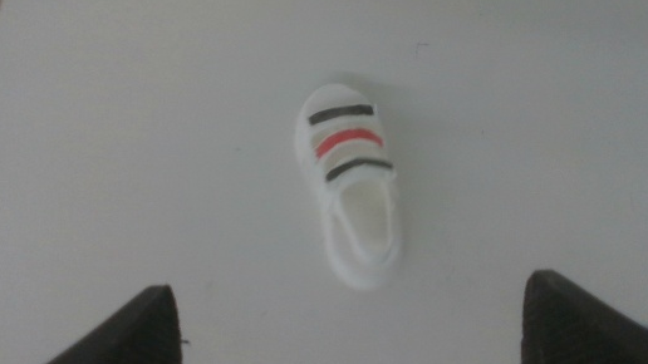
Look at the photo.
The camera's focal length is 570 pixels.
The spot at pixel (397, 23) sits 0.412 meters from the camera.
The actual distance between the shoe at (352, 181) and the spot at pixel (563, 82) is close to 0.189 meters.
Straight-line distance, the spot at pixel (632, 232) to the spot at pixel (597, 126): 0.077 meters.
The distance from the spot at pixel (291, 127) to the spot at pixel (397, 23) is 0.112 meters.
The shoe at (352, 181) has a depth from the camera of 0.319 meters.
Along the camera's viewing axis, the spot at pixel (231, 128) is 0.383 meters out.
In this image, the depth of the spot at pixel (632, 232) is roughly 0.369 meters.
The vector from the spot at pixel (231, 128) to the spot at pixel (35, 196) has a length of 0.128 meters.
